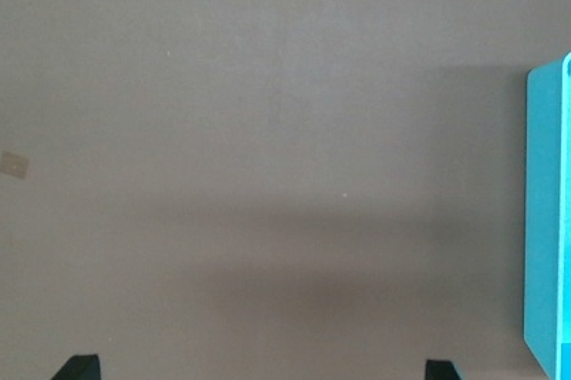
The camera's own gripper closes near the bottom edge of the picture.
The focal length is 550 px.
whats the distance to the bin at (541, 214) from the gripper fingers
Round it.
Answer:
18 in
